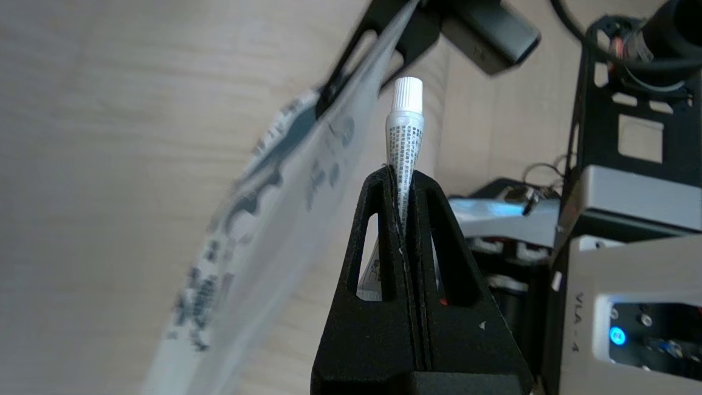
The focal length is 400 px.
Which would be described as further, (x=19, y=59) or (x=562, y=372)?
(x=562, y=372)

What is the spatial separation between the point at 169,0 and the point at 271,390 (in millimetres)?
281

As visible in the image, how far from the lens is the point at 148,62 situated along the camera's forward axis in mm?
282

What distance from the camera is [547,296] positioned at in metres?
0.515

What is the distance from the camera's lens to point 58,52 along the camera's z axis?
280mm

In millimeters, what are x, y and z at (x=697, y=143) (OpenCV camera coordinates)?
(421, -66, 462)

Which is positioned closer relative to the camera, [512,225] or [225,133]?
[225,133]

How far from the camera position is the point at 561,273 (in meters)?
0.458

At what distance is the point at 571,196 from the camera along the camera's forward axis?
1.526 feet

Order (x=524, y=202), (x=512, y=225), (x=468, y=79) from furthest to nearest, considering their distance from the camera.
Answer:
(x=468, y=79) > (x=512, y=225) > (x=524, y=202)

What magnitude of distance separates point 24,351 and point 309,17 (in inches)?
10.97

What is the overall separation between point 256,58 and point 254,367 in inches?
8.18

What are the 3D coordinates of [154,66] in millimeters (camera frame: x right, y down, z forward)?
(-138, -92, 282)

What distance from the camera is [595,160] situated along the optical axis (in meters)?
0.456

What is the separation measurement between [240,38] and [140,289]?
184 millimetres

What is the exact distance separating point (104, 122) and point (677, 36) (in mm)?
543

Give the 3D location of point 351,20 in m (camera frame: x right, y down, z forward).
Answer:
(0.000, -0.134, 0.299)

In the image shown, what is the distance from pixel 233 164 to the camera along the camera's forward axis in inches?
10.51

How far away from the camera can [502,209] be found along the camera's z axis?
2.658ft

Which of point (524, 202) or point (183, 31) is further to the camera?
point (524, 202)

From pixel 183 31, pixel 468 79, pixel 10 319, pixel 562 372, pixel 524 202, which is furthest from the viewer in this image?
pixel 468 79

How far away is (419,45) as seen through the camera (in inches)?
7.71

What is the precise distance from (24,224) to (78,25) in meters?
0.144
